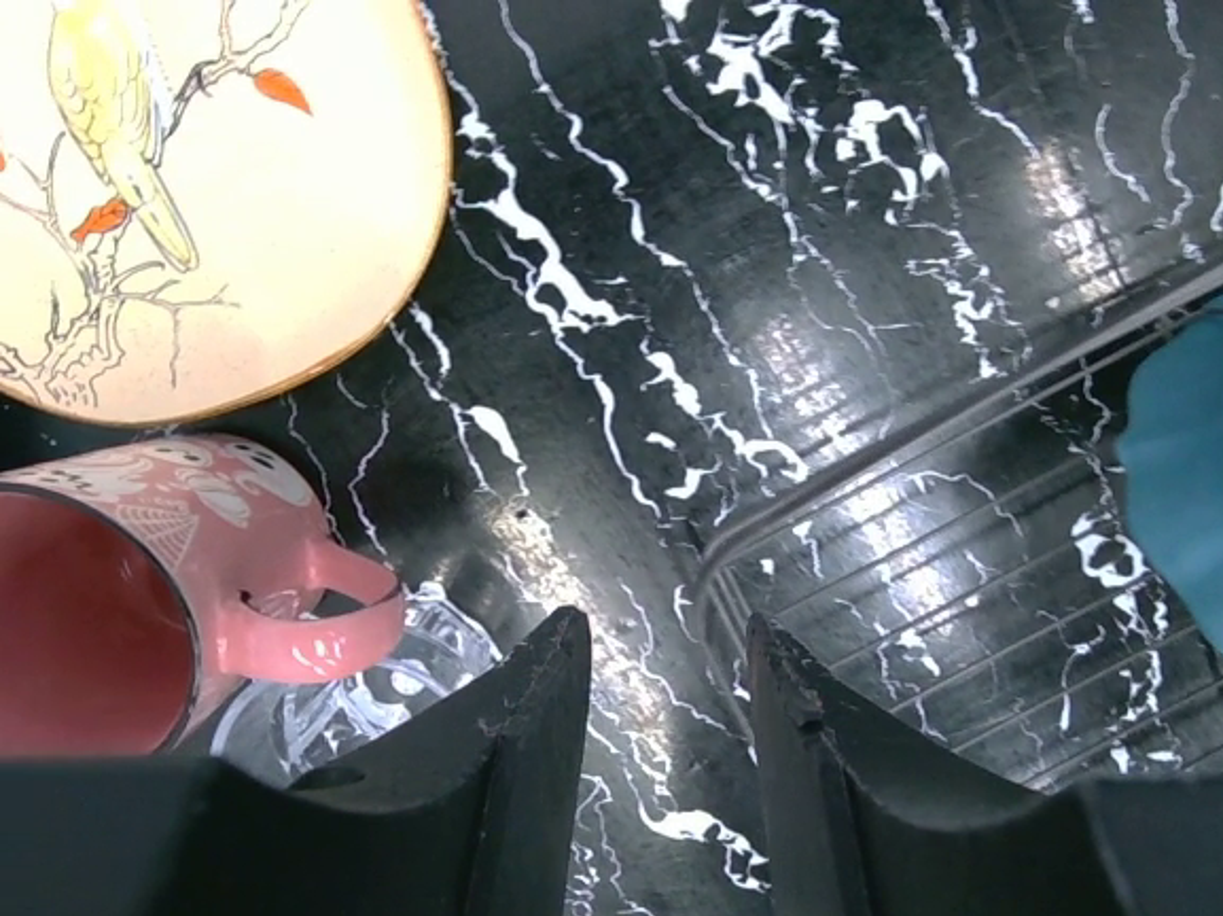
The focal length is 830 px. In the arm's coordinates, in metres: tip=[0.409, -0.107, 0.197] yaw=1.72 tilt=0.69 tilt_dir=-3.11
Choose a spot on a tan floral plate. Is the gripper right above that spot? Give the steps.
Tan floral plate: at (227, 168)
Spot straight below the gripper: (631, 482)
Gap right in the image ≈ -0.140 m
Gap up in the image ≈ 0.113 m
Image right, in the arm's axes = (cos(yaw), sin(yaw)) = (cos(1.72), sin(1.72)) = (-0.149, 0.989)
Image up, in the arm's axes = (-sin(yaw), cos(yaw)) = (-0.989, -0.149)
Move = gap right · image right + gap up · image up = -0.140 · (-0.149, 0.989) + 0.113 · (-0.989, -0.149) = (-0.091, -0.155) m
Goal = tip + move = (0.409, -0.107) + (-0.091, -0.155) = (0.318, -0.262) m
Distance to move = √((-0.091)² + (-0.155)²) = 0.180 m
Lined up (within 0.02 m)? 0.180 ≥ 0.02, so no
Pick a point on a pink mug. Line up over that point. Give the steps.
Pink mug: at (162, 562)
Spot straight below the gripper: (631, 482)
Gap right in the image ≈ -0.121 m
Gap up in the image ≈ -0.003 m
Image right, in the arm's axes = (cos(yaw), sin(yaw)) = (cos(1.72), sin(1.72)) = (-0.149, 0.989)
Image up, in the arm's axes = (-sin(yaw), cos(yaw)) = (-0.989, -0.149)
Move = gap right · image right + gap up · image up = -0.121 · (-0.149, 0.989) + (-0.003) · (-0.989, -0.149) = (0.021, -0.119) m
Goal = tip + move = (0.409, -0.107) + (0.021, -0.119) = (0.430, -0.226) m
Distance to move = √(0.021² + (-0.119)²) = 0.121 m
Lined up before the move (within 0.02 m)? 0.121 ≥ 0.02, so no
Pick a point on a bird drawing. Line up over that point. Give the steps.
Bird drawing: at (107, 75)
Spot straight below the gripper: (631, 482)
Gap right in the image ≈ -0.175 m
Gap up in the image ≈ 0.141 m
Image right, in the arm's axes = (cos(yaw), sin(yaw)) = (cos(1.72), sin(1.72)) = (-0.149, 0.989)
Image up, in the arm's axes = (-sin(yaw), cos(yaw)) = (-0.989, -0.149)
Move = gap right · image right + gap up · image up = -0.175 · (-0.149, 0.989) + 0.141 · (-0.989, -0.149) = (-0.113, -0.194) m
Goal = tip + move = (0.409, -0.107) + (-0.113, -0.194) = (0.296, -0.301) m
Distance to move = √((-0.113)² + (-0.194)²) = 0.225 m
Lined up before the move (within 0.02 m)? 0.225 ≥ 0.02, so no
